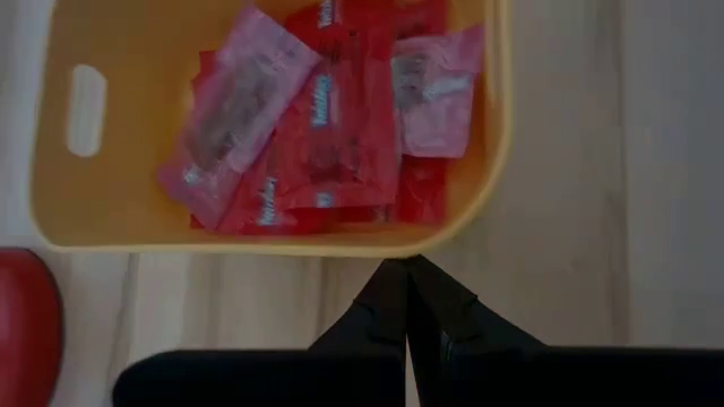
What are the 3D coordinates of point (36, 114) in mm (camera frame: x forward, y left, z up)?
(169, 153, 43)

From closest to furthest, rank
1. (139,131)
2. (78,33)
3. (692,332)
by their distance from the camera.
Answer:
1. (692,332)
2. (78,33)
3. (139,131)

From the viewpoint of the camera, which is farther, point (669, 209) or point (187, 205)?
point (187, 205)

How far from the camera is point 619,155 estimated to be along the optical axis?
15.2 cm

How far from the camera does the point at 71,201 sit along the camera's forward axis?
0.574 ft

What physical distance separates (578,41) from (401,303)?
159mm

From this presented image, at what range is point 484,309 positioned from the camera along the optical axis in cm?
7.0

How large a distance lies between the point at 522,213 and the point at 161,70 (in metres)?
0.22

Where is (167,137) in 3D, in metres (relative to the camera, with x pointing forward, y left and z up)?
(0.225, 0.121, 0.043)

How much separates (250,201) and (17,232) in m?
0.26

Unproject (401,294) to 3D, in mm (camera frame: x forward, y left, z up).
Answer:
(77, -8, -19)

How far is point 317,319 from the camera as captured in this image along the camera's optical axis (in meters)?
0.19

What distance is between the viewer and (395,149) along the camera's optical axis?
0.16m

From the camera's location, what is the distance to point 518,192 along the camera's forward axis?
165 millimetres

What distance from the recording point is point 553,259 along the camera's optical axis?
0.514 ft

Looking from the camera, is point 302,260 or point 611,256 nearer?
point 611,256

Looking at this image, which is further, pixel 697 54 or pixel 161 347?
pixel 161 347

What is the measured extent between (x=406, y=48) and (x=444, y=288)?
12.7cm

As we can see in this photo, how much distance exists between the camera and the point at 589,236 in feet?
0.50

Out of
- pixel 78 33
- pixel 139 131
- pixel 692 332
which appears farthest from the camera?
pixel 139 131

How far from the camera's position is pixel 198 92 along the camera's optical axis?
0.20 metres

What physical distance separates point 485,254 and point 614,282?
5.1 centimetres

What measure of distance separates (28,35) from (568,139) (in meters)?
0.44
